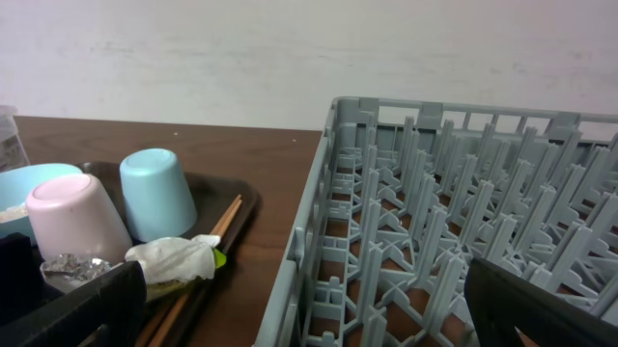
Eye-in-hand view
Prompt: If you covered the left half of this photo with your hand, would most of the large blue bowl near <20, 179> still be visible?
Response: no

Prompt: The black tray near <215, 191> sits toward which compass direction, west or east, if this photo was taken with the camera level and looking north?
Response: west

